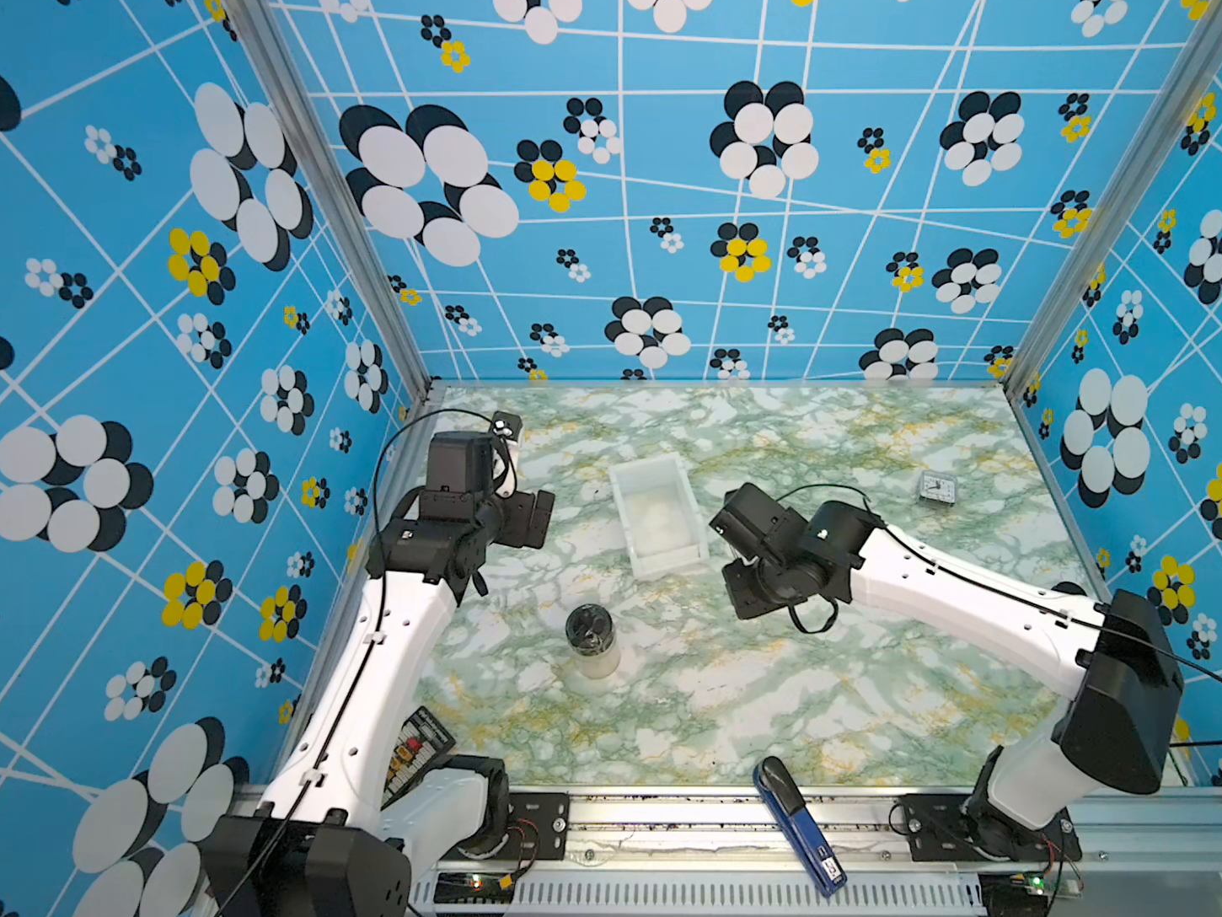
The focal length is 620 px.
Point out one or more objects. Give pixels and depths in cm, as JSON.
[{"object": "small grey square box", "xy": [940, 488], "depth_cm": 104.1}, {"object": "white jar black lid", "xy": [590, 630], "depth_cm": 79.7}]
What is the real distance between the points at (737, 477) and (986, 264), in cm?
56.0
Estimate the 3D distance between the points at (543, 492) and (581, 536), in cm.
30.1
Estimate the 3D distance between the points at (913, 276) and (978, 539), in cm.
45.9
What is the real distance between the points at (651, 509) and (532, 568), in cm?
21.3
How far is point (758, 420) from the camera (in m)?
1.17
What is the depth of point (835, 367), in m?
1.25
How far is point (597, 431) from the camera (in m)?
1.15
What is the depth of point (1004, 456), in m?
1.11
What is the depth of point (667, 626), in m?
0.92
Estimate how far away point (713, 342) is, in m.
1.20
